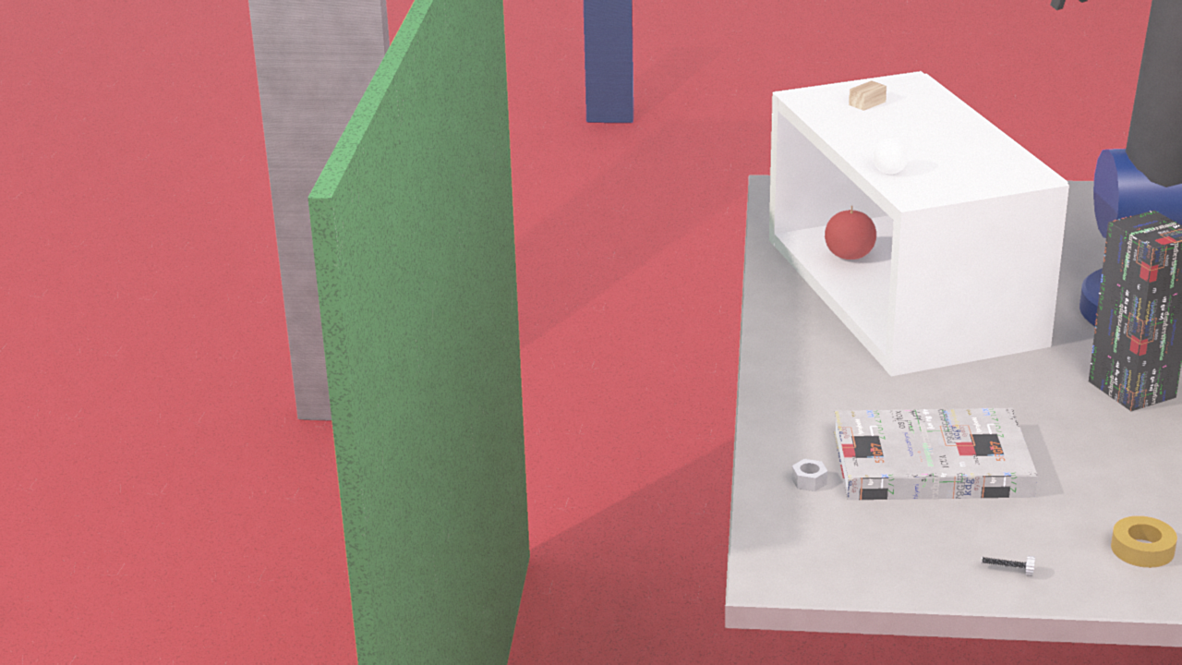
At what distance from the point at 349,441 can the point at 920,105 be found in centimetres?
93.4

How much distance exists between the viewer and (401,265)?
73.81 inches

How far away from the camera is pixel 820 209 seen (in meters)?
2.400

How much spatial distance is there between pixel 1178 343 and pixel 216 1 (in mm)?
3930

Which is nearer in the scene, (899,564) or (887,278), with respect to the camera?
(899,564)

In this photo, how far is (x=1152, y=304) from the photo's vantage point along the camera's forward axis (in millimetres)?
1969

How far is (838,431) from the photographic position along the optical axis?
1.959m

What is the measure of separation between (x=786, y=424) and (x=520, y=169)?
236.2 centimetres

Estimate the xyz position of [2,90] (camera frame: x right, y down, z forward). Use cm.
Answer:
(-153.3, -63.1, 482.6)

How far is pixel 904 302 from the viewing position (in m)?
2.066

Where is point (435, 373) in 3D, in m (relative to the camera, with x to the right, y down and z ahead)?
(-0.175, 0.046, 2.084)

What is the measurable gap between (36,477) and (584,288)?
45.51 inches

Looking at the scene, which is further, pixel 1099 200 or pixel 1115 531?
pixel 1099 200

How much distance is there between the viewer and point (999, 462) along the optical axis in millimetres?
1901

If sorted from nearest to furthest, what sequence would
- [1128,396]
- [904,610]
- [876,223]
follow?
1. [904,610]
2. [1128,396]
3. [876,223]

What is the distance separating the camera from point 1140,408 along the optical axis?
6.679ft

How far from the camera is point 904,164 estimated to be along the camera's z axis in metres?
2.082
